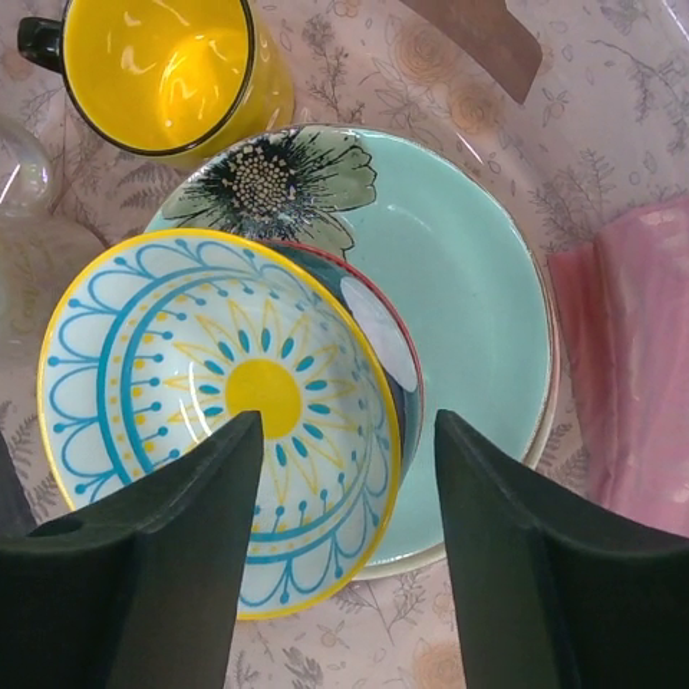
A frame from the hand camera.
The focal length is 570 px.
If you push the yellow mug sideways from its left side, as seen from the camera, does it move away from the gripper or toward the gripper?
[a] toward the gripper [b] away from the gripper
a
Which half of the photo, right or left, would you crop off to keep the part of the yellow-and-blue patterned bowl @ (190, 329)?
[a] right [b] left
a
